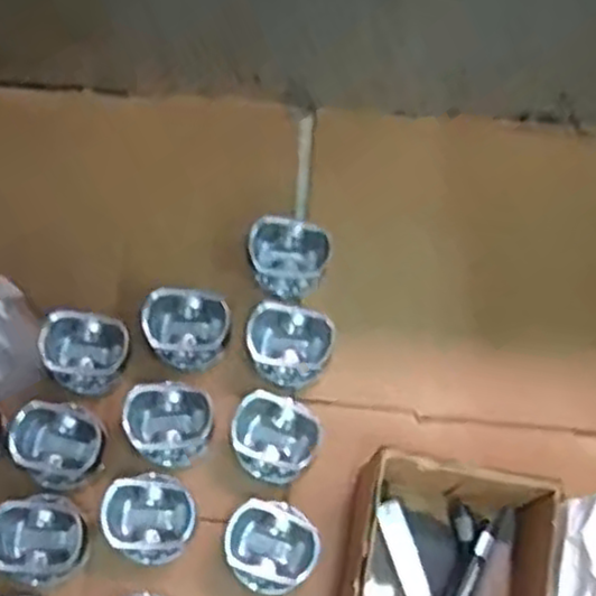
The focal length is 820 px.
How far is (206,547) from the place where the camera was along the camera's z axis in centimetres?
68.6

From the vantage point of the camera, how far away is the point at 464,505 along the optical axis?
2.319ft

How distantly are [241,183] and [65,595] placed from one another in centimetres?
52.8

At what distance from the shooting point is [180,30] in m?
0.88

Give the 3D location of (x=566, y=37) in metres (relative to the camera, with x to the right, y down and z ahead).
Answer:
(0.230, -0.224, 0.745)

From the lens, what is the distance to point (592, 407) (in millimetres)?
792

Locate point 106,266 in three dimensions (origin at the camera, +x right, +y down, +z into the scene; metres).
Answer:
(-0.241, -0.040, 1.024)

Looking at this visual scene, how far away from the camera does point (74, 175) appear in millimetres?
930

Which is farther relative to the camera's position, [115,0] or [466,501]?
[115,0]

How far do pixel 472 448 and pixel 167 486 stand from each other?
0.28 meters

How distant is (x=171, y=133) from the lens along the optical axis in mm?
936

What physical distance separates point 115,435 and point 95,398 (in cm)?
4.8

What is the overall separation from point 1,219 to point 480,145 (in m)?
0.54

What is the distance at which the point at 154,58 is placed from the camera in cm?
90.2

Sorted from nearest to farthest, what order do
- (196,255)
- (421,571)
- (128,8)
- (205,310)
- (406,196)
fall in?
(421,571), (205,310), (128,8), (406,196), (196,255)

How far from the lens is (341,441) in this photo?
0.74 meters

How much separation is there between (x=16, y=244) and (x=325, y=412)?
44.6 cm

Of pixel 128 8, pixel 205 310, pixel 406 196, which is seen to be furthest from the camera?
pixel 406 196

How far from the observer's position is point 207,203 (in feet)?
3.31

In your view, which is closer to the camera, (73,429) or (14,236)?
(73,429)

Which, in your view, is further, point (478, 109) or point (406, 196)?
point (406, 196)

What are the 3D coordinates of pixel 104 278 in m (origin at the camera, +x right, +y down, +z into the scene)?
(-0.245, -0.025, 1.030)

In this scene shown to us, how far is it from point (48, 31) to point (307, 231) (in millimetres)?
337
